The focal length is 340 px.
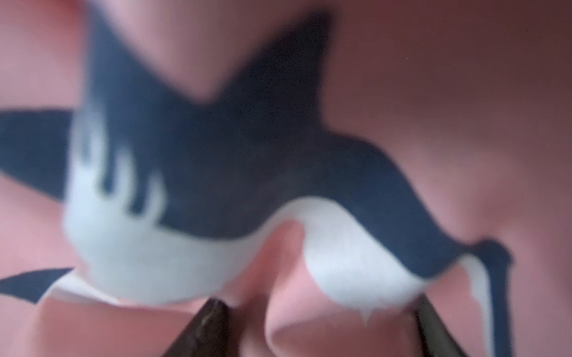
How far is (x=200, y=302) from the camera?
0.110 meters

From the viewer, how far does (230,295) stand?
4.12 inches

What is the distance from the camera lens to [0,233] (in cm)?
12.3

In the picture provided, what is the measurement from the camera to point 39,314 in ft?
0.326

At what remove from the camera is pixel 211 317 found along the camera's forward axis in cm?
9.1
